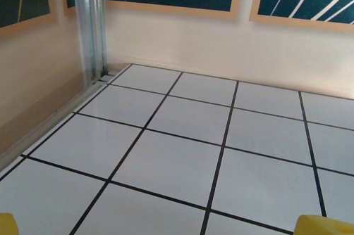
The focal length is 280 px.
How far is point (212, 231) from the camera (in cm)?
23.2
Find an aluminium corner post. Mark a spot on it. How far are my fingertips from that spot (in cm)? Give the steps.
Where the fingertips would meet: pixel (155, 228), depth ~ 9.4 cm
Aluminium corner post: pixel (90, 12), depth ~ 48.6 cm
Forward = object depth - fingertip depth = 48.6 - 9.4 = 39.2 cm
Right of the fingertips ~ -10.9 cm
Down from the fingertips ~ -23.4 cm
Straight-line distance = sqrt(forward**2 + right**2 + down**2) = sqrt(39.2**2 + (-10.9)**2 + (-23.4)**2) = 46.9 cm
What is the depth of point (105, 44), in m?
0.539
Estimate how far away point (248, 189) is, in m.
0.273
